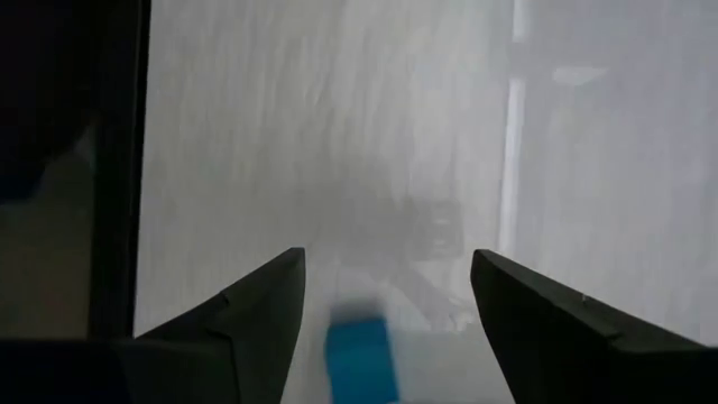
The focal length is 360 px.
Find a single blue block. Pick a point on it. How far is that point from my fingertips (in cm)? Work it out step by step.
Where the fingertips would meet: pixel (391, 264), depth ≈ 10.9 cm
Single blue block: pixel (361, 356), depth ≈ 17.2 cm
Forward = object depth − fingertip depth = 17.2 − 10.9 = 6.3 cm
Right of the fingertips ≈ -0.8 cm
Down from the fingertips ≈ 5.5 cm
Total distance = √(forward² + right² + down²) = √(6.3² + (-0.8)² + 5.5²) = 8.4 cm
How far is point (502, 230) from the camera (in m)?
0.192
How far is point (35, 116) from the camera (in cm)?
19.2
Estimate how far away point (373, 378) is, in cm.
17.1
